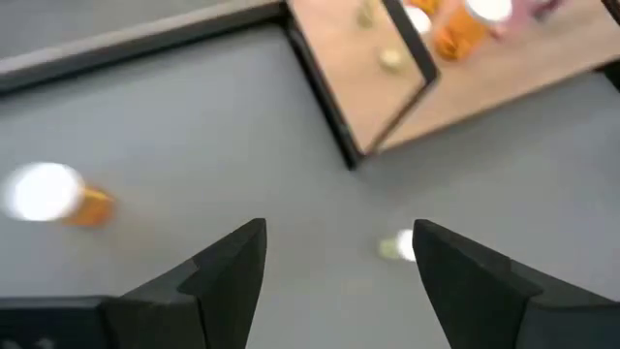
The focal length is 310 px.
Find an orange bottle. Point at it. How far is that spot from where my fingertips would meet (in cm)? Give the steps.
Where the fingertips would meet: at (341, 232), depth ≈ 11.0 cm
Orange bottle: at (58, 195), depth ≈ 23.2 cm
Ahead = object depth - fingertip depth = 23.2 - 11.0 = 12.2 cm
Right of the fingertips ≈ -20.0 cm
Down from the fingertips ≈ -0.6 cm
Distance = √(ahead² + right² + down²) = √(12.2² + (-20.0)² + (-0.6)²) = 23.4 cm
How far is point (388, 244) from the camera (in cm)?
32.6
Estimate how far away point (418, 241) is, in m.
0.102
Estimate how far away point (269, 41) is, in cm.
37.0
